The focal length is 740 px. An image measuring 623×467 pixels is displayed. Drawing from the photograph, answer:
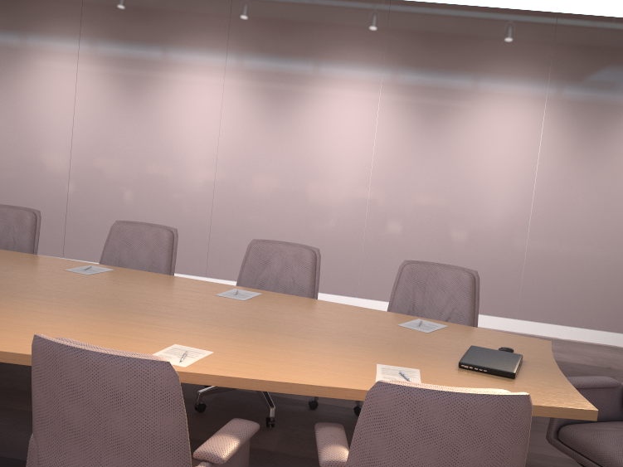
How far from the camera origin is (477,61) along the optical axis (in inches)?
272

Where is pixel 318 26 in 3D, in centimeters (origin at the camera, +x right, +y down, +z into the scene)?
(7, -201, 710)

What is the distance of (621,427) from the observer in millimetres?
3397

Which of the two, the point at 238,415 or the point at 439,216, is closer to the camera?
the point at 238,415

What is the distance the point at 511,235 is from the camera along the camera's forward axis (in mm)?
7017

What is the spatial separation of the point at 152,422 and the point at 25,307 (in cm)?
140

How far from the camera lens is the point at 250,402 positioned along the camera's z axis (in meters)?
4.48

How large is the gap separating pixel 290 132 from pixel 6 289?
4141 millimetres

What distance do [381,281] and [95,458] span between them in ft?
17.3

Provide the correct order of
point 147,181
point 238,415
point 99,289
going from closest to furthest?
1. point 99,289
2. point 238,415
3. point 147,181

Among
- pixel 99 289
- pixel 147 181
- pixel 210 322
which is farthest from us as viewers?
pixel 147 181

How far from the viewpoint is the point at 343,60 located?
23.3 feet

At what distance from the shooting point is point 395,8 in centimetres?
696

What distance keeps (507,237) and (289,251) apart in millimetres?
3155

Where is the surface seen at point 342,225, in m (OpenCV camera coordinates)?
(0.30, -0.08, 7.26)

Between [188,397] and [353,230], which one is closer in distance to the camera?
[188,397]

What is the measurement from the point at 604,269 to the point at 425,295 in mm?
3281

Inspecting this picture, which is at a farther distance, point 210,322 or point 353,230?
point 353,230

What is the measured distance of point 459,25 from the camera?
689 centimetres

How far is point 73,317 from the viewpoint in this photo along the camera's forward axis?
124 inches

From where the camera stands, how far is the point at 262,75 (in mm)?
7227

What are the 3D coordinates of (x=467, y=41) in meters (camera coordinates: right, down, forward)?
(1.48, -1.82, 6.89)

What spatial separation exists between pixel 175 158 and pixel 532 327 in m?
3.90
